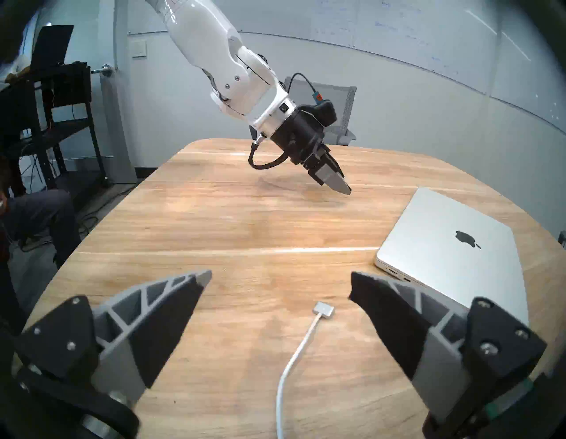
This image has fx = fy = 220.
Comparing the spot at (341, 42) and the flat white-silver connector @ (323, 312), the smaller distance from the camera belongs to the flat white-silver connector @ (323, 312).
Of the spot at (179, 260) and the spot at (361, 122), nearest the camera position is the spot at (179, 260).
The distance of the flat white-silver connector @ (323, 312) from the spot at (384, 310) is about 12.7 cm.
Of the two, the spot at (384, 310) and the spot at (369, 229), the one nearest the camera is the spot at (384, 310).
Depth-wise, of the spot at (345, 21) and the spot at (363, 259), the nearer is the spot at (363, 259).
